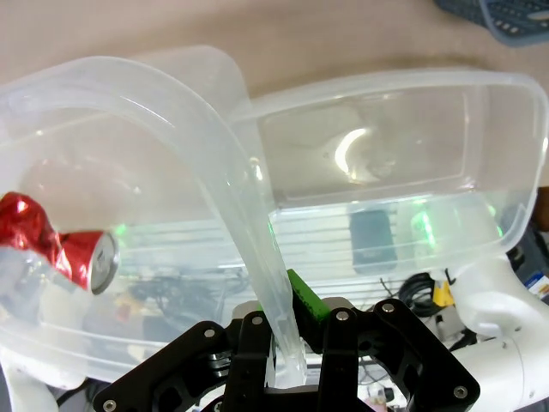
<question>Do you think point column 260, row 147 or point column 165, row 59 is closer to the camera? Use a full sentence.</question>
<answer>Comparing point column 260, row 147 and point column 165, row 59, the smaller distance from the camera belongs to point column 165, row 59.</answer>
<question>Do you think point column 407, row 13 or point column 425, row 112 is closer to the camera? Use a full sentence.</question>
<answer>Comparing point column 407, row 13 and point column 425, row 112, the smaller distance from the camera belongs to point column 407, row 13.</answer>
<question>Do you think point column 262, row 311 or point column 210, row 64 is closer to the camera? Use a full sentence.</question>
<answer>Comparing point column 262, row 311 and point column 210, row 64, the smaller distance from the camera belongs to point column 262, row 311.</answer>
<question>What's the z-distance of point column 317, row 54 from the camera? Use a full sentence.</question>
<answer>Measured from the camera, point column 317, row 54 is 28 centimetres away.</answer>
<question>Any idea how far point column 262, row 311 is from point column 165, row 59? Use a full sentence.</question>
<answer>Point column 262, row 311 and point column 165, row 59 sit about 29 centimetres from each other.</answer>
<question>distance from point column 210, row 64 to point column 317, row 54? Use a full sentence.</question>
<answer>Taking depth into account, point column 210, row 64 and point column 317, row 54 are 11 centimetres apart.</answer>
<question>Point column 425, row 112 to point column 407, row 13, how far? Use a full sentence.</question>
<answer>Point column 425, row 112 and point column 407, row 13 sit about 11 centimetres from each other.</answer>
